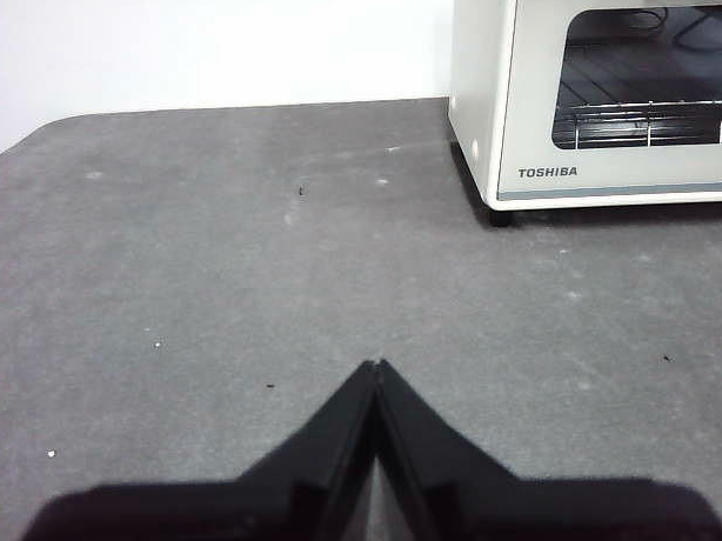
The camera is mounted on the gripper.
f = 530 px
The distance between the camera and the surface at [216, 353] comes out to 0.318 m.
The depth of the surface at [661, 391] is 0.275 m.
Weighing the surface at [305, 313] against the surface at [487, 396] for camera distance, the nearer is the surface at [487, 396].
The range from the camera to the surface at [646, 279] is 0.356 m.
Measured point to point, the surface at [138, 222] and the surface at [305, 313] are 0.201 m apart.
The surface at [395, 177] lies at roughly 0.513 m from the camera.
